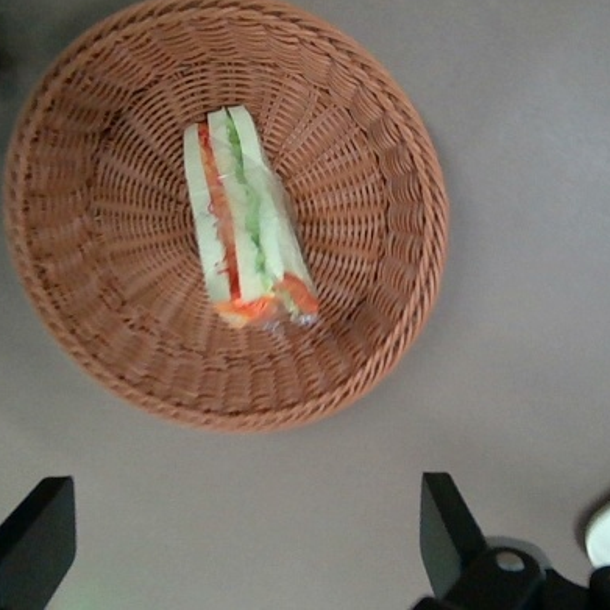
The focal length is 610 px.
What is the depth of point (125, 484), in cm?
50.8
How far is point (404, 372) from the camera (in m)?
0.47
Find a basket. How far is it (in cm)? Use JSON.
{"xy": [78, 237], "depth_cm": 42.4}
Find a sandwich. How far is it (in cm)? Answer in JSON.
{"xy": [245, 217], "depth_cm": 38.4}
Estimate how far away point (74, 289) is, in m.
0.42
